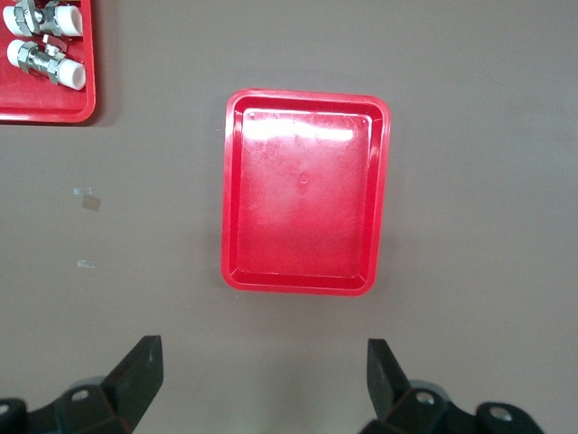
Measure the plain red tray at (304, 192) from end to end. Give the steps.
Physical size ≈ 32.9 cm
Opposite edges: (297, 292), (310, 92)
Size in pixels = sqrt((310 - 297)^2 + (292 - 92)^2) = 200 px
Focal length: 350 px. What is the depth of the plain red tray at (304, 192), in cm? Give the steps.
Depth = focal length * physical size / size in pixels = 350 * 32.9 / 200 = 57.6 cm
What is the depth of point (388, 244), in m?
0.619
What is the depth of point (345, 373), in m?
0.657
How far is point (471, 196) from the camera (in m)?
0.606
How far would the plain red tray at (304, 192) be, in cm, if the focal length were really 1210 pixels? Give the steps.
Depth = focal length * physical size / size in pixels = 1210 * 32.9 / 200 = 199.0 cm
